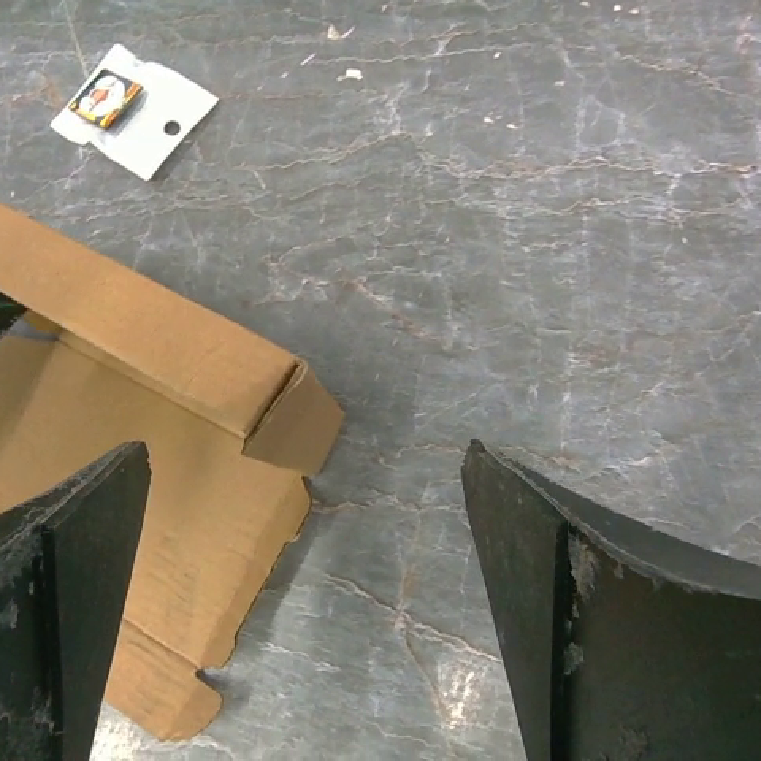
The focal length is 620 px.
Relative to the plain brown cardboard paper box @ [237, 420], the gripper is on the right.
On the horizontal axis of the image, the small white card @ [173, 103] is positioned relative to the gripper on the left.
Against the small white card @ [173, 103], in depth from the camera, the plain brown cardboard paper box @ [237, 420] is closer.
